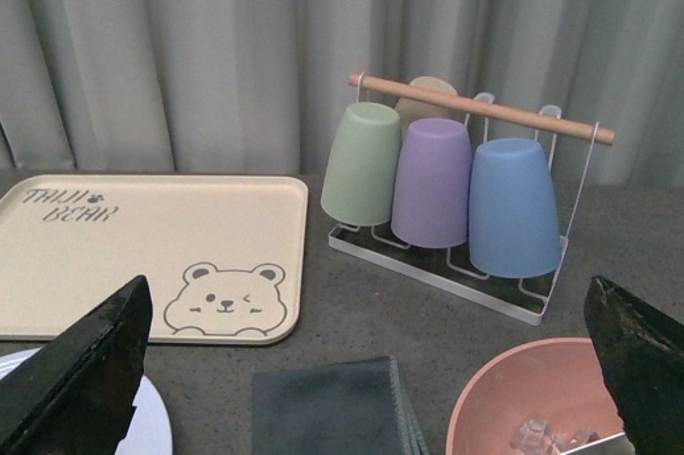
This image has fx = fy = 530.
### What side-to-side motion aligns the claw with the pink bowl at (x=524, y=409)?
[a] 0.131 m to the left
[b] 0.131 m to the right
[b]

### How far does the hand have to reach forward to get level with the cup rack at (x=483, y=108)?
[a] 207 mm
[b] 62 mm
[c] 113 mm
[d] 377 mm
[d]

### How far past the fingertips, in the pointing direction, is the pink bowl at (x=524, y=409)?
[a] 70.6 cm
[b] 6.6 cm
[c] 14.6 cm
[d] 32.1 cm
[c]

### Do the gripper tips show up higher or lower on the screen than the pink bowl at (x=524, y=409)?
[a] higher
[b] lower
[a]

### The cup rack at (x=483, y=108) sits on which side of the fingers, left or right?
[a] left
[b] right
[b]

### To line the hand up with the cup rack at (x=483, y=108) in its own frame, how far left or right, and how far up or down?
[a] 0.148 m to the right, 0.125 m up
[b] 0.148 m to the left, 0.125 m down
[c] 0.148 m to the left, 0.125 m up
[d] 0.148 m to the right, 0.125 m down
[d]

